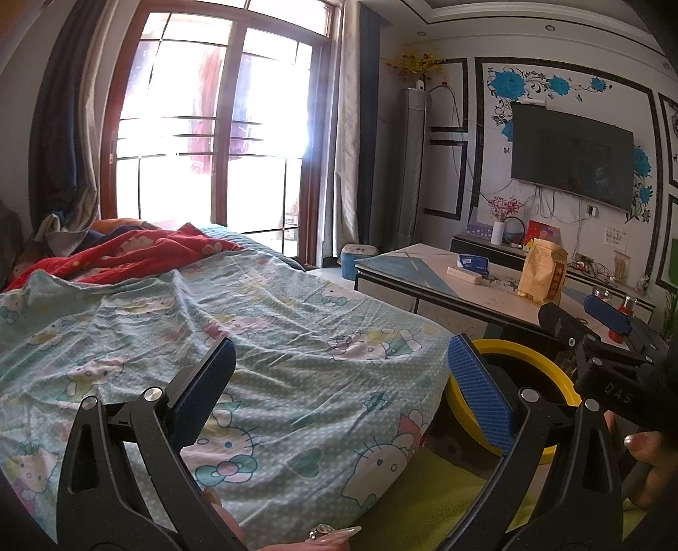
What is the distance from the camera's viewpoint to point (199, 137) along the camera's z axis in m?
1.439

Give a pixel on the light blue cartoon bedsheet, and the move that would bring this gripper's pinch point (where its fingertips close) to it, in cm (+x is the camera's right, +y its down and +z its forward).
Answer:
(271,339), offset (-9.0, 5.8, 20.0)

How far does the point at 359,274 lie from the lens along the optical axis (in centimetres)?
113.2

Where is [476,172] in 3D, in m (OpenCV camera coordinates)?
(1.314, -0.940, 2.140)

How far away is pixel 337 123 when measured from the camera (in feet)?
6.349

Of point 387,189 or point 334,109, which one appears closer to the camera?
point 334,109

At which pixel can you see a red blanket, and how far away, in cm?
[140,250], 48.2 cm

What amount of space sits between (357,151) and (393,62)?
52.45 inches

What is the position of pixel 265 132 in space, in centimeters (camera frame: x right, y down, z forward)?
(-57.7, -108.0, 179.1)

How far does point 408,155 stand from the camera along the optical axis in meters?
2.236

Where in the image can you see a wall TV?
(568, 165)

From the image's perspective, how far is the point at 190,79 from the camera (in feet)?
3.952

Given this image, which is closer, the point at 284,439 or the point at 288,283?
the point at 284,439

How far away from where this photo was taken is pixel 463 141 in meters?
2.153

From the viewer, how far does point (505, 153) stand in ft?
6.158

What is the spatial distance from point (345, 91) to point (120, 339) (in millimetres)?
2229

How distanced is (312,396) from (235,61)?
2.095 metres

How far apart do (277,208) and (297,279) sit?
1707 millimetres

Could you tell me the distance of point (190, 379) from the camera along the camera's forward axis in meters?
0.071

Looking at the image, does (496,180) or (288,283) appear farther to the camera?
(496,180)
